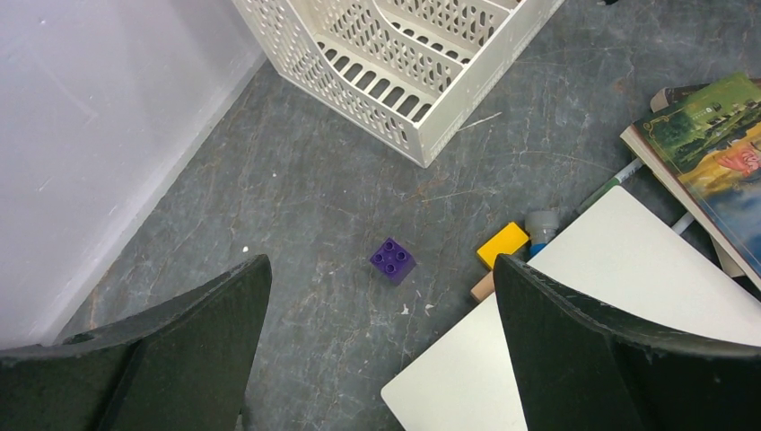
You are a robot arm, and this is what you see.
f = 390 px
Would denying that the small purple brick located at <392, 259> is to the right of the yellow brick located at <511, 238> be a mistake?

no

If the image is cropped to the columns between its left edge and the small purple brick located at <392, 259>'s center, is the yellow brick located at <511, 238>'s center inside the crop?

no

